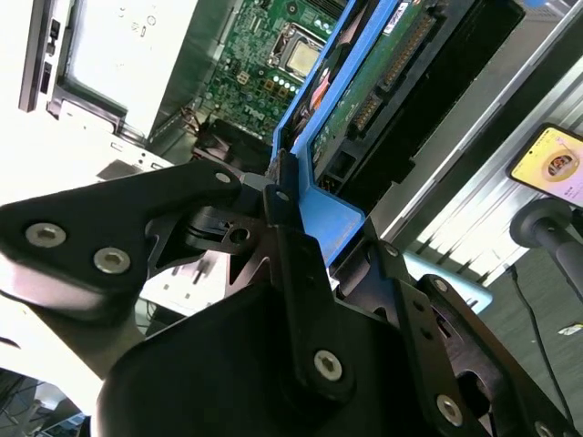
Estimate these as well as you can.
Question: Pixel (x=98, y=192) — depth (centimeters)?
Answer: 8.3 centimeters or so.

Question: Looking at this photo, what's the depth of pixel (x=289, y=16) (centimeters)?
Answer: Looks like 38.6 centimeters.

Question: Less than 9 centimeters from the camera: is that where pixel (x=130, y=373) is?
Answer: Yep.

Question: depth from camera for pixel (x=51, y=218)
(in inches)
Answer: 2.8 inches, roughly.

